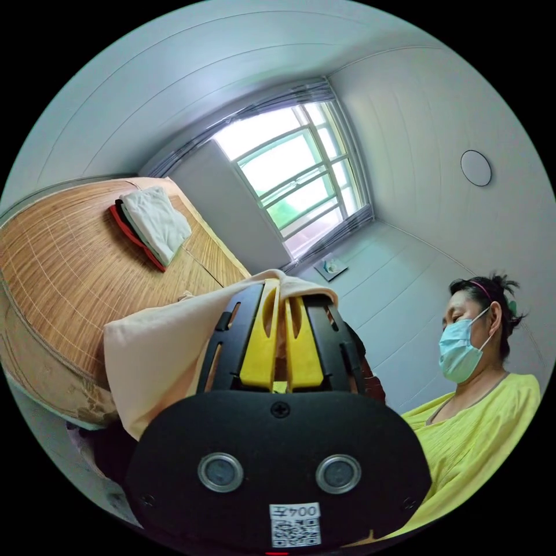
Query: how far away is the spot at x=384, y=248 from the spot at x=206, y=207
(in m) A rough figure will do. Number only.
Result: 3.1
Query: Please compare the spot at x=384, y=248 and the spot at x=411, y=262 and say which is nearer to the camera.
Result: spot at x=411, y=262
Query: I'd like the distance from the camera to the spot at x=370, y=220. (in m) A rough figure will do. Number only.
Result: 3.2
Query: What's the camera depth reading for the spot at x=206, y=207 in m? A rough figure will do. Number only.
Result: 2.1
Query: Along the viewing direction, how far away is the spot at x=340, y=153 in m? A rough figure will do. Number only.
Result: 2.3
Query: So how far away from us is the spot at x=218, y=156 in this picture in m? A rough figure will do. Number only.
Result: 1.8
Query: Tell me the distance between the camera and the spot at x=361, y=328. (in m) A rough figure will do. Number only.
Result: 2.1
